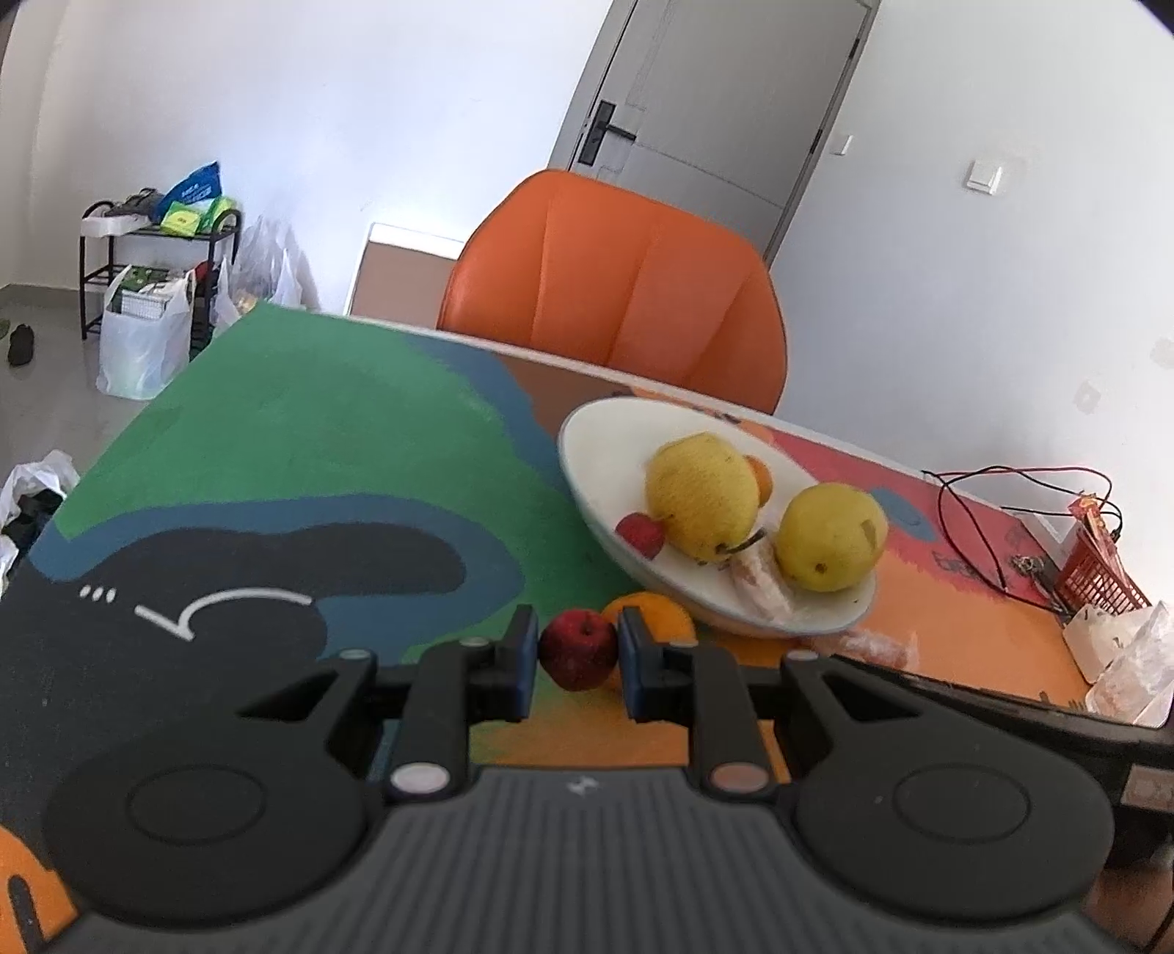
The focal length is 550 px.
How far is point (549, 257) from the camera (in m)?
0.658
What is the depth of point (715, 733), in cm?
7.1
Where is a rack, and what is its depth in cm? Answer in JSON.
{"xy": [226, 227], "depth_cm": 133.7}
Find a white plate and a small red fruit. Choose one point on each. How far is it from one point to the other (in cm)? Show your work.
White plate: pixel (609, 439), depth ≈ 33.0 cm
Small red fruit: pixel (580, 643), depth ≈ 13.0 cm
Difference in the image plane ≈ 7.0 cm
Depth difference = 33.0 − 13.0 = 20.0 cm
Total distance = √(difference in the image plane² + depth difference²) = √(7.0² + 20.0²) = 21.2 cm
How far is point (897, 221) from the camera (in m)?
1.194
